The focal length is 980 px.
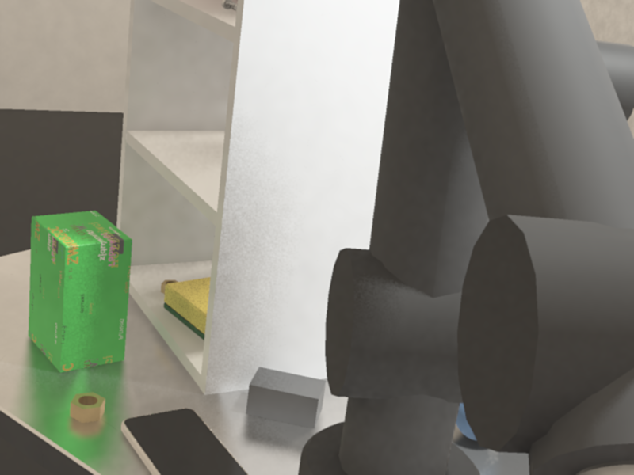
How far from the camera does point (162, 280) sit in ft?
3.61

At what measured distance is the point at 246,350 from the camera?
90.5cm

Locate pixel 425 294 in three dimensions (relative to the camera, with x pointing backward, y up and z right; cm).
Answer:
(-68.0, -4.0, 7.5)

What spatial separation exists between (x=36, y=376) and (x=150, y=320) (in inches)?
6.41

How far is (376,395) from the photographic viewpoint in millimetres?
700

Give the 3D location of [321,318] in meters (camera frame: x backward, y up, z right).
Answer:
(-0.932, -0.077, 0.004)

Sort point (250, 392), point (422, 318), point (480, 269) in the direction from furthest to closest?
point (250, 392), point (422, 318), point (480, 269)

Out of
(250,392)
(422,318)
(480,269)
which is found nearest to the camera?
(480,269)

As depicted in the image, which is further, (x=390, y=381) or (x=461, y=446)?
(x=461, y=446)

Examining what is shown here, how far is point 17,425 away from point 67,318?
10.9 cm

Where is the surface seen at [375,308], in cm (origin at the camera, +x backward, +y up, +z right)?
(-67.0, -4.8, 4.0)

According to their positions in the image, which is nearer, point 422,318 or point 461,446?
point 422,318

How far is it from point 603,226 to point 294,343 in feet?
1.68

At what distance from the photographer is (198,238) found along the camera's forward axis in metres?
1.16

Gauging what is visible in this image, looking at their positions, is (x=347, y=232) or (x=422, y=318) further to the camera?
(x=347, y=232)

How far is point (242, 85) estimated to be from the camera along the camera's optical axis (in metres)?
0.81

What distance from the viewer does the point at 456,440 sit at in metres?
0.88

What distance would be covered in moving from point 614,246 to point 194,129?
73.4 cm

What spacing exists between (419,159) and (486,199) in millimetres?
150

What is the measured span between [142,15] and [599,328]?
741mm

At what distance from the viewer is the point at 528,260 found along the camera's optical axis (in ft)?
1.38

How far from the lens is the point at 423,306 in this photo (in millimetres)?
677

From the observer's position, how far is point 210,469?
778 millimetres
